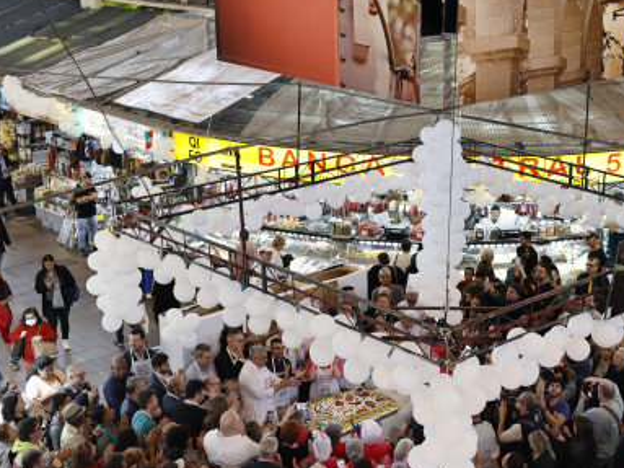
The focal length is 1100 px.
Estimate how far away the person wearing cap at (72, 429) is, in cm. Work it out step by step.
Endpoints: (73, 402), (72, 449)
Real span ≈ 37.1 cm
Span in pixels = sqrt((73 - 72)^2 + (449 - 402)^2) = 47 px
Distance = focal length * real span / span in pixels = 1100 * 37.1 / 47 = 868.3 cm
